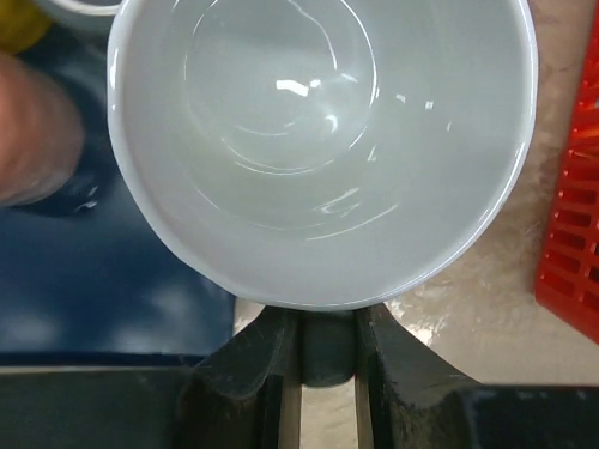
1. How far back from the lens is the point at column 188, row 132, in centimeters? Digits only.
11.9
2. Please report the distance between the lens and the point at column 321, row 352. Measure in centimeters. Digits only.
11.7
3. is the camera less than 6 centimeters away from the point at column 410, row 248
No.
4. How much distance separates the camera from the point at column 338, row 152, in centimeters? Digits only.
13.7
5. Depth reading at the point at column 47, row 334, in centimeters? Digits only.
31.0
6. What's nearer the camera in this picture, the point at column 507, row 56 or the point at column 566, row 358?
point at column 507, row 56
